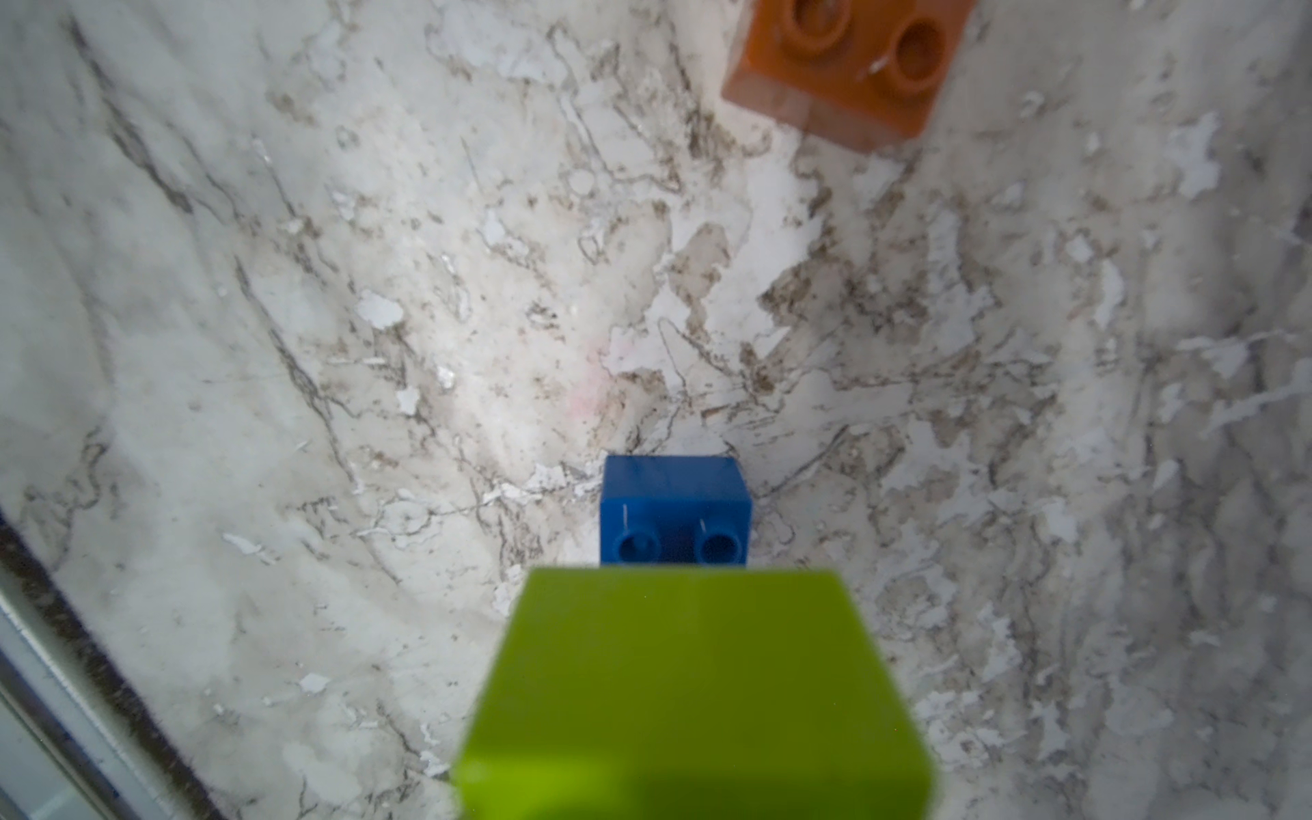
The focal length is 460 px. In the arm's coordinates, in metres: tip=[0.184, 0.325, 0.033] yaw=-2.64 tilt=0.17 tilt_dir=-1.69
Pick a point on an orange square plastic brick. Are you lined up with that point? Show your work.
Orange square plastic brick: at (840, 66)
Spot straight below the gripper: (651, 576)
Gap right in the picture ≈ 0.028 m
Gap up in the picture ≈ 0.102 m
Picture right, in the arm's axes = (cos(yaw), sin(yaw)) = (cos(-2.64), sin(-2.64)) = (-0.877, -0.481)
Picture up, in the arm's axes = (-sin(yaw), cos(yaw)) = (0.481, -0.877)
Move = gap right × picture right + gap up × picture up = 0.028 × (-0.877, -0.481) + 0.102 × (0.481, -0.877) = (0.025, -0.103) m
New position = tip + move = (0.184, 0.325) + (0.025, -0.103) = (0.209, 0.222) m
Distance to move = √(0.025² + (-0.103)²) = 0.106 m
Lined up (within 0.02 m)? 0.106 ≥ 0.02, so no
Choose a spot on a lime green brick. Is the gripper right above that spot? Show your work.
Lime green brick: at (762, 721)
Spot straight below the gripper: (651, 576)
Gap right in the picture ≈ 0.006 m
Gap up in the picture ≈ 0.036 m, after correcting for the viewing angle (in raw pixels, the point is below the landing spot)
Picture right, in the arm's axes = (cos(yaw), sin(yaw)) = (cos(-2.64), sin(-2.64)) = (-0.877, -0.481)
Picture up, in the arm's axes = (-sin(yaw), cos(yaw)) = (0.481, -0.877)
Move = gap right × picture right + gap up × picture up = 0.006 × (-0.877, -0.481) + 0.036 × (0.481, -0.877) = (0.012, -0.034) m
New position = tip + move = (0.184, 0.325) + (0.012, -0.034) = (0.196, 0.291) m
Distance to move = √(0.012² + (-0.034)²) = 0.036 m
Lined up (within 0.02 m)? 0.036 ≥ 0.02, so no
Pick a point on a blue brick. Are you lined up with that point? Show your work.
Blue brick: at (676, 502)
Spot straight below the gripper: (651, 576)
Gap right in the picture ≈ 0.003 m
Gap up in the picture ≈ 0.031 m
Picture right, in the arm's axes = (cos(yaw), sin(yaw)) = (cos(-2.64), sin(-2.64)) = (-0.877, -0.481)
Picture up, in the arm's axes = (-sin(yaw), cos(yaw)) = (0.481, -0.877)
Move = gap right × picture right + gap up × picture up = 0.003 × (-0.877, -0.481) + 0.031 × (0.481, -0.877) = (0.012, -0.029) m
New position = tip + move = (0.184, 0.325) + (0.012, -0.029) = (0.196, 0.296) m
Distance to move = √(0.012² + (-0.029)²) = 0.031 m
Lined up (within 0.02 m)? 0.031 ≥ 0.02, so no
